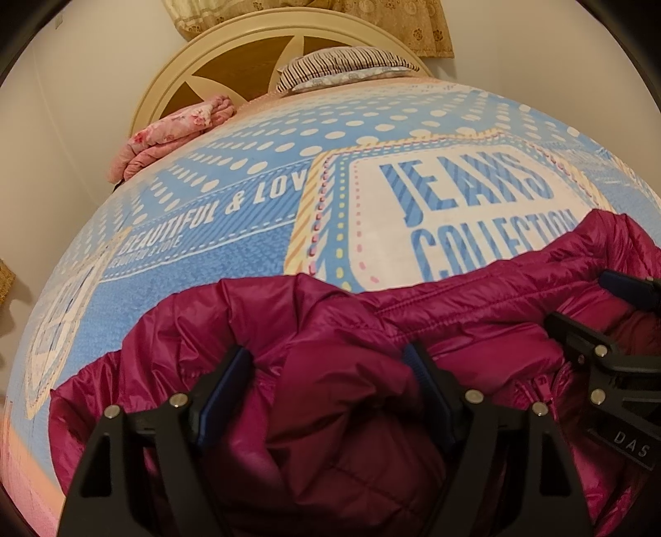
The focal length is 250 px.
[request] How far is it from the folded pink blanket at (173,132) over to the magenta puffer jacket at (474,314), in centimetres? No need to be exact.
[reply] Looks like 105 cm.
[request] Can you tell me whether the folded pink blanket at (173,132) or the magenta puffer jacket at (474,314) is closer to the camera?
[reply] The magenta puffer jacket, I think.
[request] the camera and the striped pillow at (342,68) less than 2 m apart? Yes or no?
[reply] Yes
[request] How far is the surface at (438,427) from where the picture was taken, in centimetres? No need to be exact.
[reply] That's 6 cm.
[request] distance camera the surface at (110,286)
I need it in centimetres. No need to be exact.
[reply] 23 cm.
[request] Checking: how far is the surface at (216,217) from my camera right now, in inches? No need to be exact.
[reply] The camera is 10 in from the surface at (216,217).
